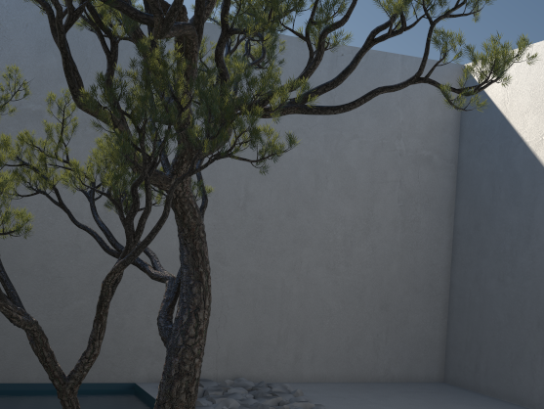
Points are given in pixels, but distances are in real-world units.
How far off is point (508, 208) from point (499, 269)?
1.59 feet

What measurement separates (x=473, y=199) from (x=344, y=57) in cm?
159

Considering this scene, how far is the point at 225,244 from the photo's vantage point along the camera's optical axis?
6706 millimetres

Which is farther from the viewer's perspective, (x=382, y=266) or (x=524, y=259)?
(x=382, y=266)

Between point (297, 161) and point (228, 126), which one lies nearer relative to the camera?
point (228, 126)

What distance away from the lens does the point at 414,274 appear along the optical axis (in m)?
7.31

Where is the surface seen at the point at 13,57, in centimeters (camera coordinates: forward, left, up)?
(618, 181, 103)

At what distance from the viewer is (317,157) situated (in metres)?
7.00

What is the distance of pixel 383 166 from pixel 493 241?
110cm

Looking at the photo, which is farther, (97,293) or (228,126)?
(97,293)

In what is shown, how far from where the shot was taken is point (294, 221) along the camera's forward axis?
6.92m

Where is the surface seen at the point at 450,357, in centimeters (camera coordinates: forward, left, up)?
(732, -154, -131)

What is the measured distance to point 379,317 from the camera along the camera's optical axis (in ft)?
23.5

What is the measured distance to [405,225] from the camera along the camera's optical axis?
7281 mm

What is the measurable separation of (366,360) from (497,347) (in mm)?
1084

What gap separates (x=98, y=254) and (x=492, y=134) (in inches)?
129

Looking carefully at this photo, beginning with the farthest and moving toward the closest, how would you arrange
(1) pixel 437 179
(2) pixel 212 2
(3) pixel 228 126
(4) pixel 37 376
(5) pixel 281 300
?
1. (1) pixel 437 179
2. (5) pixel 281 300
3. (4) pixel 37 376
4. (2) pixel 212 2
5. (3) pixel 228 126

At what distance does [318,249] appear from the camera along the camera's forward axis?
699 centimetres

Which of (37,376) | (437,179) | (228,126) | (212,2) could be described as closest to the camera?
(228,126)

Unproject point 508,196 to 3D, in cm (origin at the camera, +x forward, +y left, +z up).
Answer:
(676, -186, 7)

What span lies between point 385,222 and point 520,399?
1.80 metres

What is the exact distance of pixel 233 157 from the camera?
113 inches

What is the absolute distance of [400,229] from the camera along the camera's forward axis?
7.27 meters
